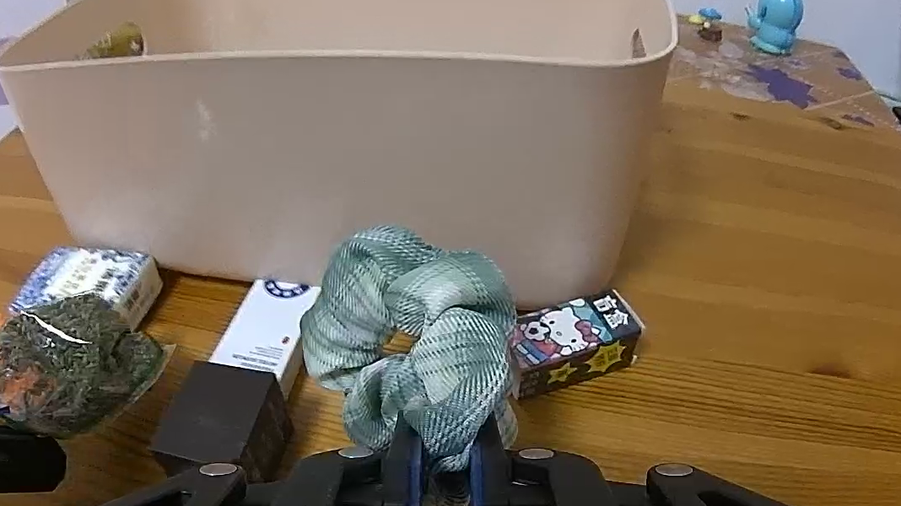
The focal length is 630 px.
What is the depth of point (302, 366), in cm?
24.4
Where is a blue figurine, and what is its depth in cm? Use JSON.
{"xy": [776, 18], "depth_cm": 48.6}
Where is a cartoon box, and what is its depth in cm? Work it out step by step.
Pixel: (584, 338)
Edges: (562, 304), (584, 379)
Span in the image = sqrt((584 - 562)^2 + (379 - 304)^2) = 78 px
Real span ≈ 2.9 cm
Distance = focal length * real span / span in the image = 630 * 2.9 / 78 = 23.4 cm
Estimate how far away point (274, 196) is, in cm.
22.6
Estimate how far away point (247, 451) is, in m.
0.182
